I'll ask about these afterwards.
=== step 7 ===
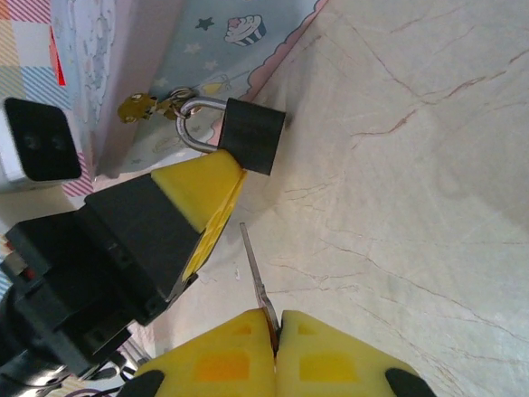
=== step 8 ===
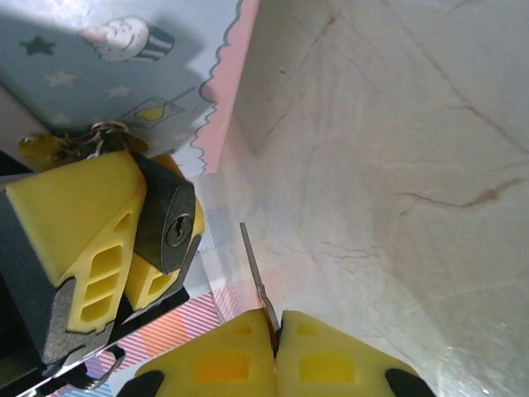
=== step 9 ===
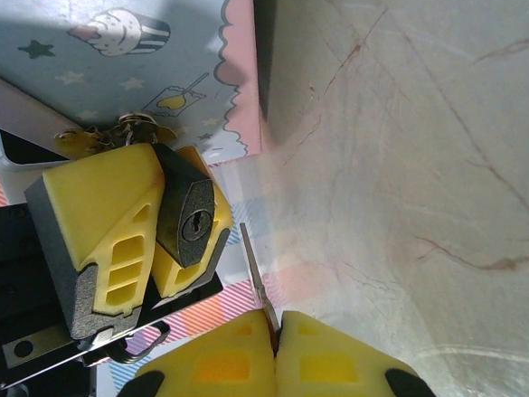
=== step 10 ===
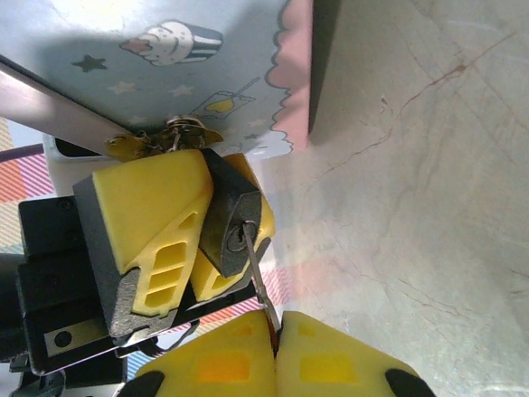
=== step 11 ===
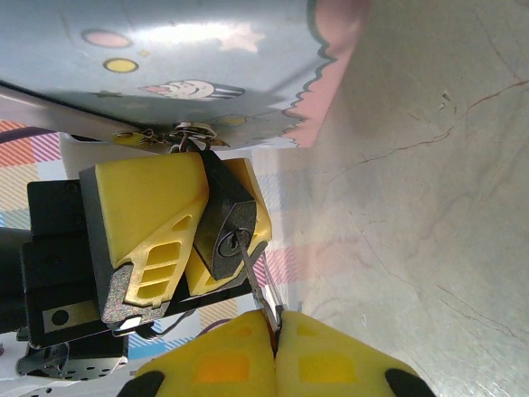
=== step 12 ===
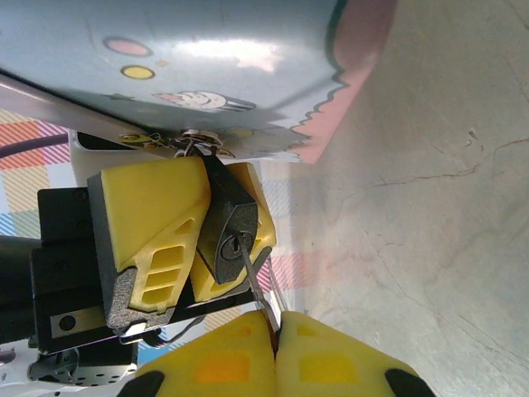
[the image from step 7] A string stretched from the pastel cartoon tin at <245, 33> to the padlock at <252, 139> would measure 45 mm.
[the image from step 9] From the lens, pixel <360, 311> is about 125 mm away.
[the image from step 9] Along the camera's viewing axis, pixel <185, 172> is 103 mm out.
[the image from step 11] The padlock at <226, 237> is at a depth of 102 mm.
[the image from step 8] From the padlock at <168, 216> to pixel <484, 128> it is 81 mm.
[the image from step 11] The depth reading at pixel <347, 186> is 190 mm.
